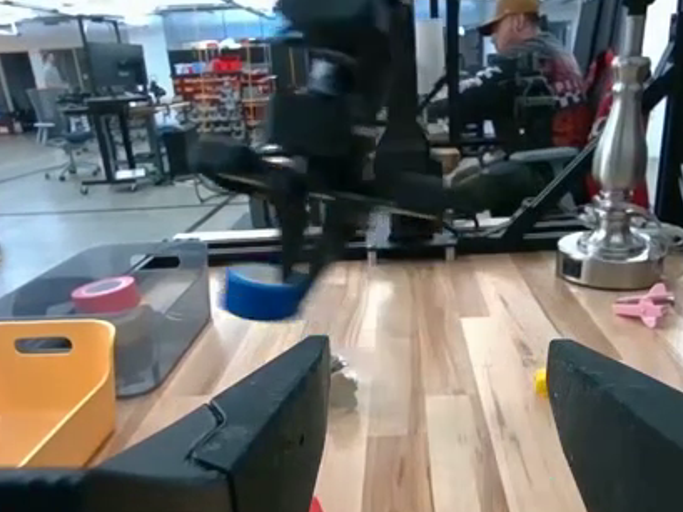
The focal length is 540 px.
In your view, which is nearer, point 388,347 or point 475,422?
point 475,422

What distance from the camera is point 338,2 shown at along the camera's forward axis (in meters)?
0.33

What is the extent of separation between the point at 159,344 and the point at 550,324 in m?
0.40

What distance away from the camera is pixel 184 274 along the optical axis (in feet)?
2.04

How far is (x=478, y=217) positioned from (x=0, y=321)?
66.7cm

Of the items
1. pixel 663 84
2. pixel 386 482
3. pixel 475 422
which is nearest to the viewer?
pixel 386 482

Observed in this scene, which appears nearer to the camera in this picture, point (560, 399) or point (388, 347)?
point (560, 399)

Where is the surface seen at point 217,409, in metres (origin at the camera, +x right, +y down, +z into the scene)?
(-0.017, 0.021, 0.075)

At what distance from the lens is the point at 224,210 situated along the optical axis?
3.94 m

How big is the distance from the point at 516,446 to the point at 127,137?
16.473 feet

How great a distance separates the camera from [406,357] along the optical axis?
1.731ft

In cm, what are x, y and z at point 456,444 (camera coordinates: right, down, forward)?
(8.7, 14.2, 39.5)

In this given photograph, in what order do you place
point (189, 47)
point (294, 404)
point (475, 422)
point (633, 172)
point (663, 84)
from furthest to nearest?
point (189, 47)
point (663, 84)
point (633, 172)
point (475, 422)
point (294, 404)

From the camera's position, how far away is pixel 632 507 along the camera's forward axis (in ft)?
0.23

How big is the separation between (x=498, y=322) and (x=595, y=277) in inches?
6.20

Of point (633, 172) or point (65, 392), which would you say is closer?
point (65, 392)

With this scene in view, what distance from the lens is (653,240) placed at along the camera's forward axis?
65.2 centimetres

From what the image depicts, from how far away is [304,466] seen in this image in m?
0.09

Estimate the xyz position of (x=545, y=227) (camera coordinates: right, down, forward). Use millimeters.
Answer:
(310, -43, 797)

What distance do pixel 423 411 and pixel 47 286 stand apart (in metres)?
0.41

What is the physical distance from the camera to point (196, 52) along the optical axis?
15.298 ft

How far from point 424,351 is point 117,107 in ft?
15.97

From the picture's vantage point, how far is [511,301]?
627mm
